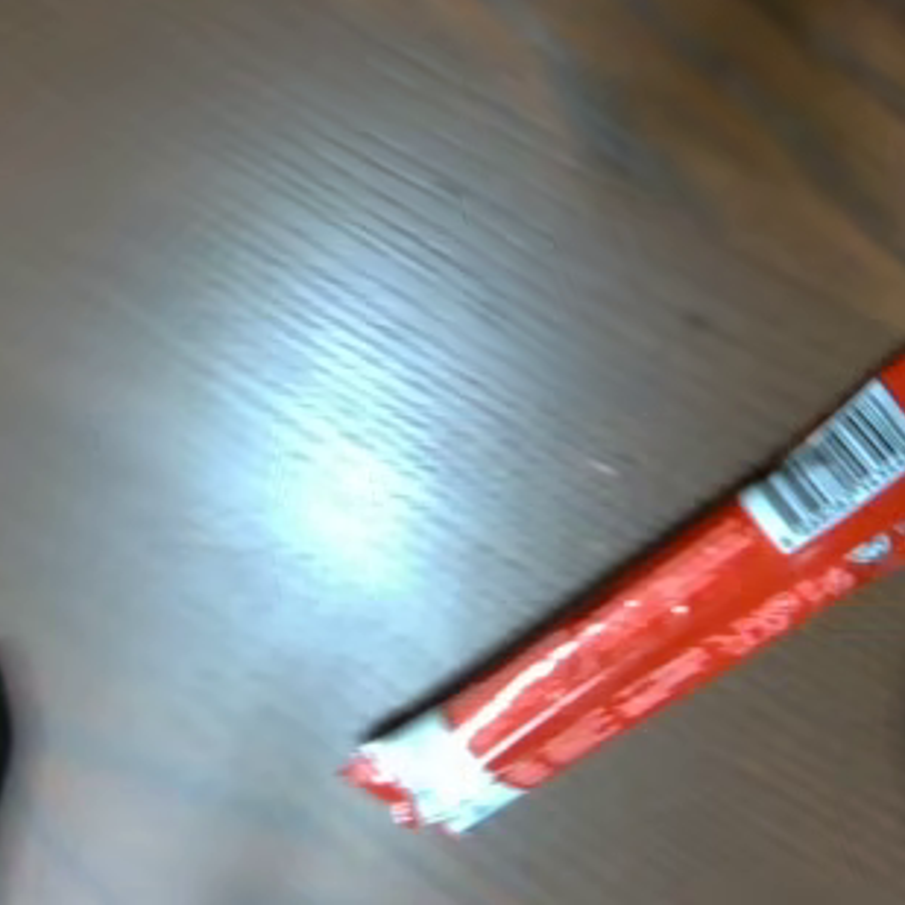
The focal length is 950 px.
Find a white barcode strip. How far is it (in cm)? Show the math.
Location: (865, 446)
Endpoints: (764, 530), (904, 414)
Apparent size = √((904 - 764)² + (530 - 414)²) = 182 px
True size ≈ 3.4 cm
Depth = focal length × true size / apparent size = 950 × 3.4 / 182 = 17.7 cm
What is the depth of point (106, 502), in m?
0.226
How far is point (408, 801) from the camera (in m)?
0.232
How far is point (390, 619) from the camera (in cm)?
21.7
